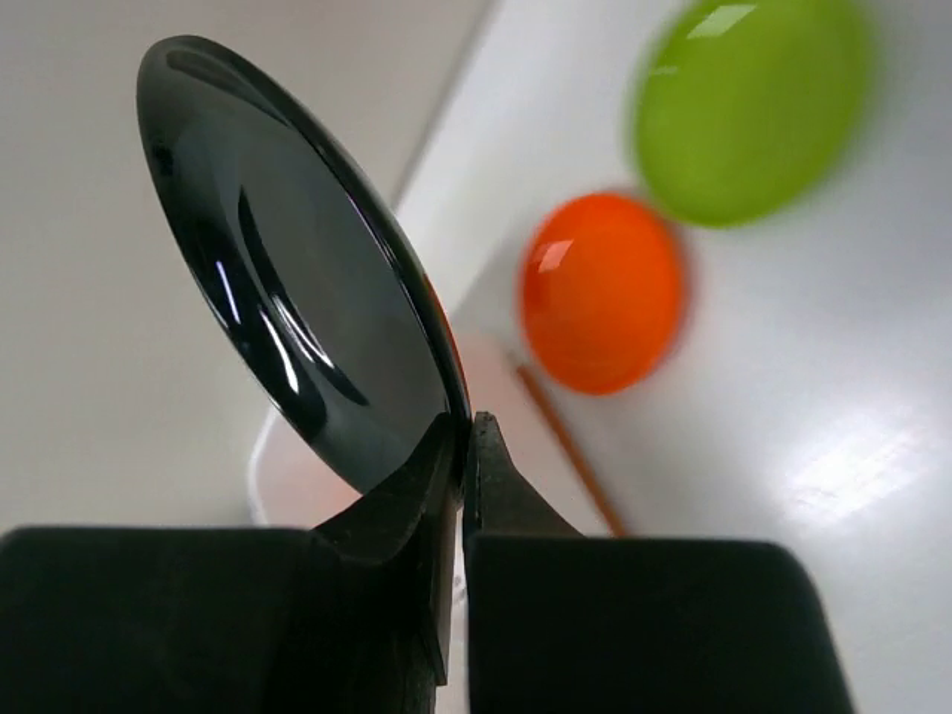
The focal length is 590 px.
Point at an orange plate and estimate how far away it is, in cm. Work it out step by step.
Position in the image: (603, 298)
Opposite edges: (602, 194), (602, 393)
Apparent size = 393 - 194 = 199 px
Actual size ≈ 15.1 cm
Distance from the camera = focal length · actual size / apparent size = 590 · 15.1 / 199 = 44.8 cm
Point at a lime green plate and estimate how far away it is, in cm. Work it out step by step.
Position in the image: (754, 88)
Opposite edges: (634, 113), (860, 113)
Apparent size = 860 - 634 = 226 px
Actual size ≈ 14.1 cm
Distance from the camera = focal length · actual size / apparent size = 590 · 14.1 / 226 = 36.8 cm
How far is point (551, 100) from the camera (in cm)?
48.1
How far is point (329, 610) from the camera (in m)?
0.04
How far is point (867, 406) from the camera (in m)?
0.32
